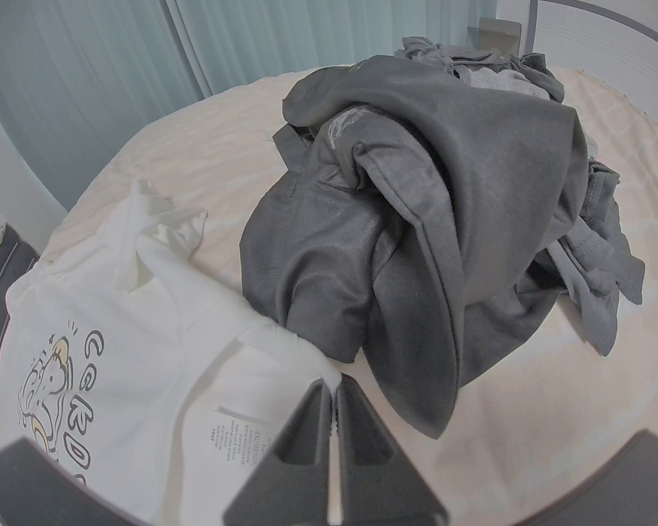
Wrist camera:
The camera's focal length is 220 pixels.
Straight-line distance, point [183, 129] to point [291, 329]?
Options: 660 mm | 329 mm
660 mm

Work out which of point [291, 329] and point [191, 194] is closer to the camera.
Options: point [191, 194] | point [291, 329]
point [291, 329]

Say which is nearer to the lens: point [403, 205] or point [183, 129].
Options: point [183, 129] | point [403, 205]
point [403, 205]

please estimate depth for point [403, 143]
Options: 66 mm | 623 mm | 139 mm | 294 mm
66 mm

